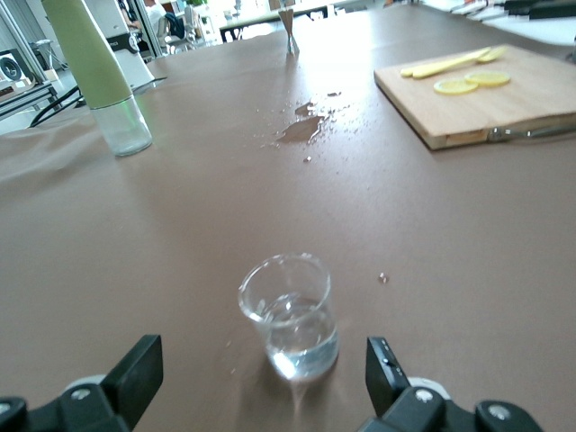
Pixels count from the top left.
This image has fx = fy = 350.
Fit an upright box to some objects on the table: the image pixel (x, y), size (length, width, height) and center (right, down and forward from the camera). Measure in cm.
clear drinking glass: [286, 298]; [10.2, 6.3, 3.9]; [-0.3, 5.3, 23.2] cm

